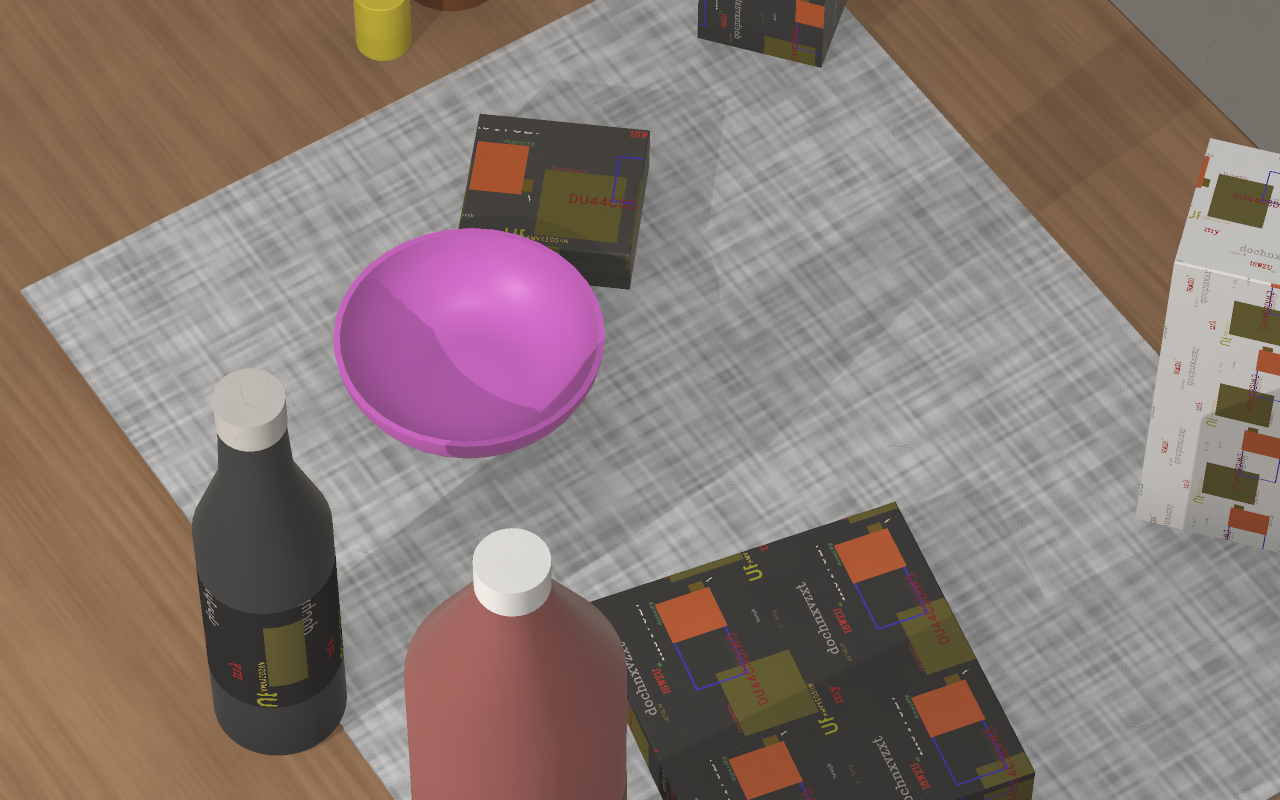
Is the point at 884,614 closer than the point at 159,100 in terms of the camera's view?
Yes

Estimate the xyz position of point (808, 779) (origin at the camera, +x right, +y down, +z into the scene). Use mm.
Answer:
(74, 166, 2142)

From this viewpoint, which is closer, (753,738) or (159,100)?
(753,738)

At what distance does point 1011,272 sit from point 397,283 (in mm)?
294

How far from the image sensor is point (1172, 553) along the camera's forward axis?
88.35 inches

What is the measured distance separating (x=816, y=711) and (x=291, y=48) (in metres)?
0.475

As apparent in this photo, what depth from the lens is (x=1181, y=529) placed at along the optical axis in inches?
88.65

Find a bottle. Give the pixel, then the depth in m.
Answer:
[267,579], 2.066 m

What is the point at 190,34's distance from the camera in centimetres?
242.5

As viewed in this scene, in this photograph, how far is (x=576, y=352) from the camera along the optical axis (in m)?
2.290

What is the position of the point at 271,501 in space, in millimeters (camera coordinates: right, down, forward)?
(-154, 42, 2044)

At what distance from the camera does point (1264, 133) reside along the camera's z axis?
3501 mm

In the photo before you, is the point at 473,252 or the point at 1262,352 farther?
the point at 473,252

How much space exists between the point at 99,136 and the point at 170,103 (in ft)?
0.129

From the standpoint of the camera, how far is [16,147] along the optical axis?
2383 millimetres

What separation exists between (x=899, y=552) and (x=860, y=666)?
0.210 ft

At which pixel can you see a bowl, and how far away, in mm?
[469,342], 2308 mm

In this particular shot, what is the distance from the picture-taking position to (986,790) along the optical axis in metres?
2.142

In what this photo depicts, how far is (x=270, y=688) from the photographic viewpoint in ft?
7.000
